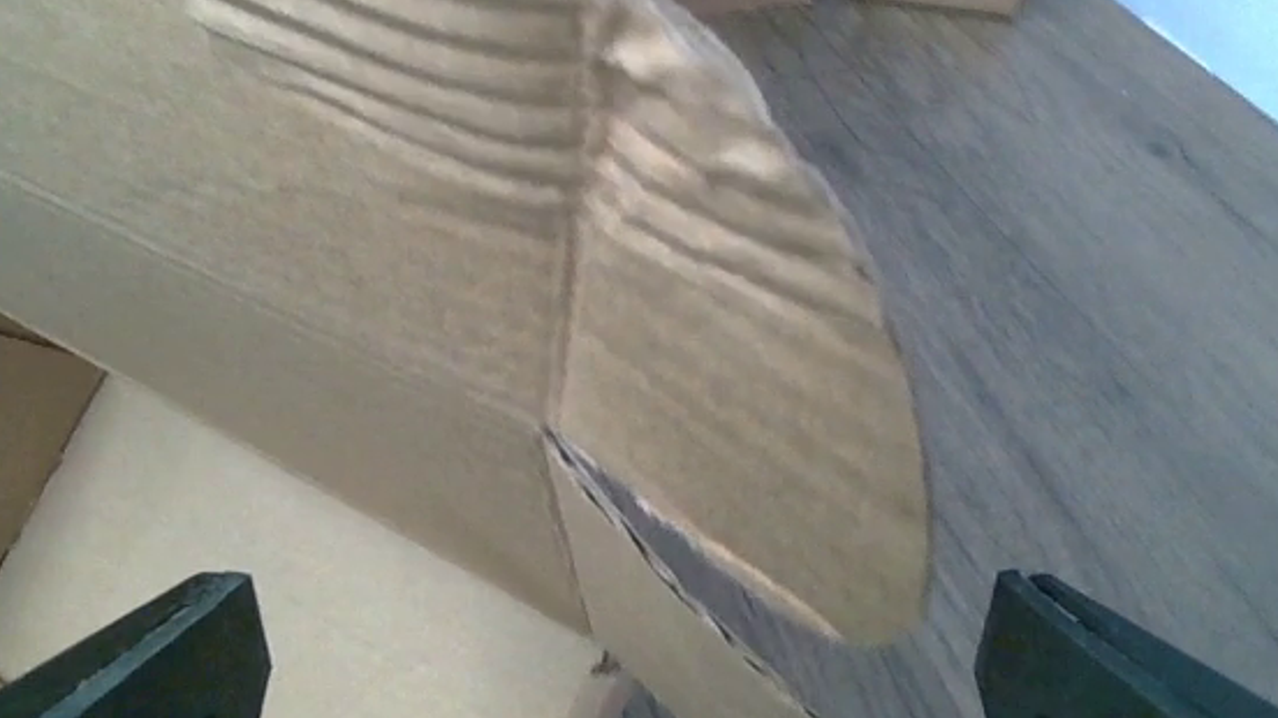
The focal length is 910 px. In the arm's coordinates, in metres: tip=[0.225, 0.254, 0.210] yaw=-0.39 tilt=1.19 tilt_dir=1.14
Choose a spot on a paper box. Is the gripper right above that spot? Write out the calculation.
Paper box: at (420, 218)
Going straight down, the gripper lands at: (624, 627)
Error right in the picture ≈ -0.022 m
Error up in the picture ≈ 0.019 m
Picture right, in the arm's axes = (cos(yaw), sin(yaw)) = (cos(-0.39), sin(-0.39)) = (0.925, -0.380)
Picture up, in the arm's axes = (-sin(yaw), cos(yaw)) = (0.380, 0.925)
Move = error right × picture right + error up × picture up = -0.022 × (0.925, -0.380) + 0.019 × (0.380, 0.925) = (-0.013, 0.026) m
Goal = tip + move = (0.225, 0.254) + (-0.013, 0.026) = (0.212, 0.280) m
Length of the move = √((-0.013)² + 0.026²) = 0.029 m
Lined up (within 0.02 m)? 0.029 ≥ 0.02, so no
